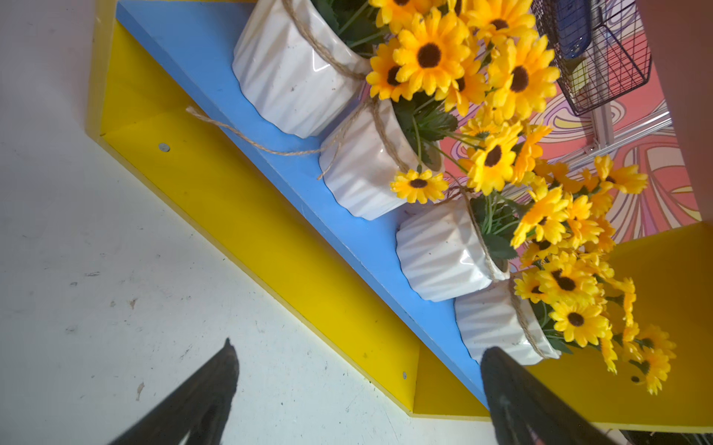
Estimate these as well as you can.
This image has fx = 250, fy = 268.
If I wanted my jaws lined up with the twine at pixel (253, 142), how far would I slide sideways, in mm? Use signs: + is left. Answer: 73
Homework: in the wrist camera image, how far above or below the gripper axis is the twine at pixel (253, 142), in mm? Use signs: + is up. Answer: 54
